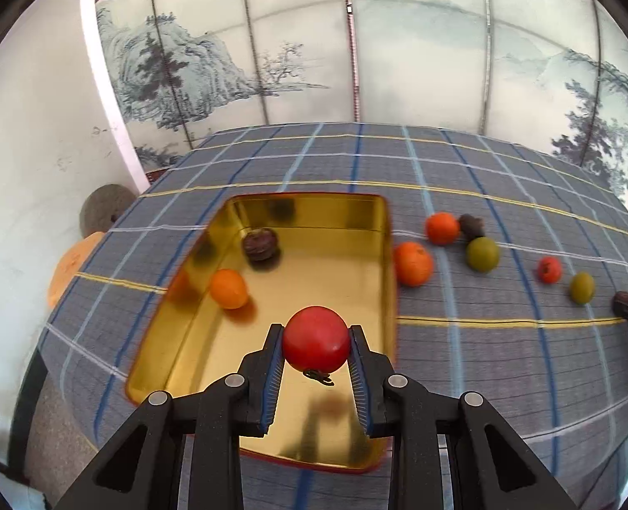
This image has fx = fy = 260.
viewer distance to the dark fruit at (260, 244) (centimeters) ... 25.6
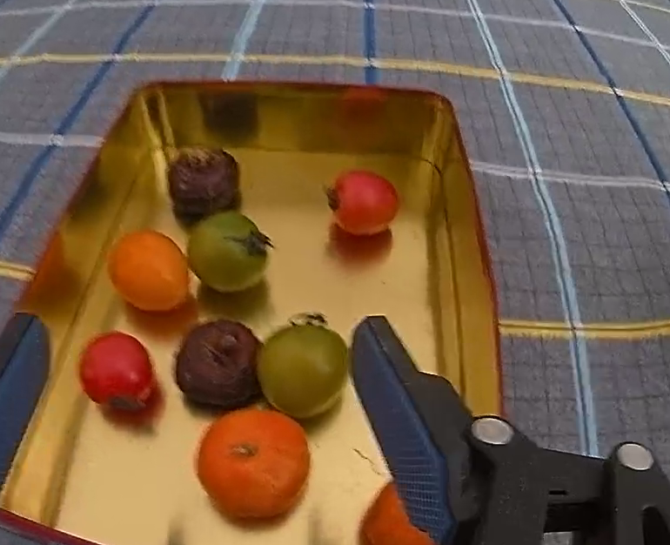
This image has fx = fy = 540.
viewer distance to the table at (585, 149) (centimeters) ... 32.9
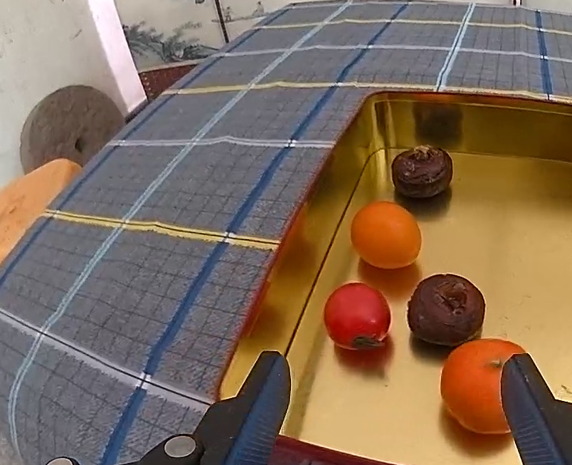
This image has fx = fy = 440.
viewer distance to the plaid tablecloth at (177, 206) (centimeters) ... 32.9
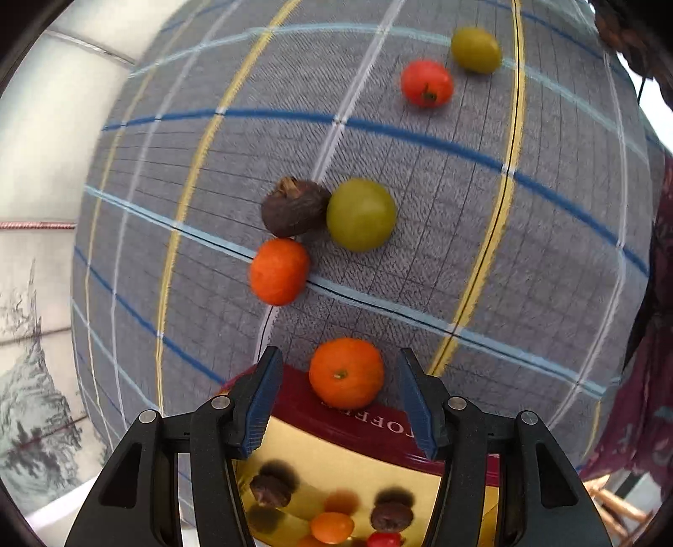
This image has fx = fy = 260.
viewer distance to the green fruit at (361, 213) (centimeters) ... 11.3
